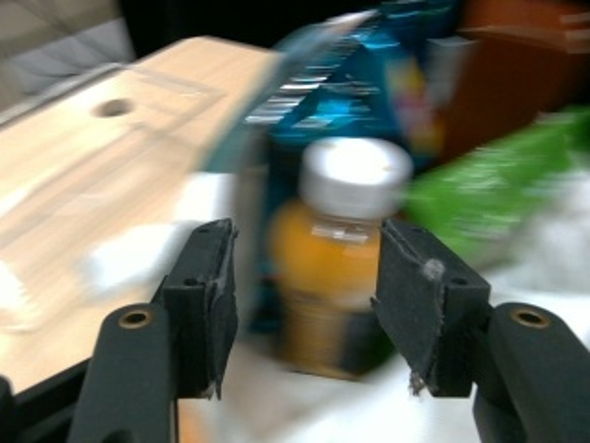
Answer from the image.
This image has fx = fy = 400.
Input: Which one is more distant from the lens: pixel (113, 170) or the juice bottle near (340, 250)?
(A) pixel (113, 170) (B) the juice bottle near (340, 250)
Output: (A) pixel (113, 170)
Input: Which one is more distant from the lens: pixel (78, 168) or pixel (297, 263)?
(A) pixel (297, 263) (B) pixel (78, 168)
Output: (B) pixel (78, 168)
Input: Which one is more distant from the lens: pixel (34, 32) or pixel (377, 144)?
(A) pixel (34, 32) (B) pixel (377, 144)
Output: (A) pixel (34, 32)
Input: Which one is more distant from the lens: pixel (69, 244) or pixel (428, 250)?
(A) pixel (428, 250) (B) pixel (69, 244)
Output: (B) pixel (69, 244)
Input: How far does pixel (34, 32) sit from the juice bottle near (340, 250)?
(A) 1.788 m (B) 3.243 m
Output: (A) 1.788 m
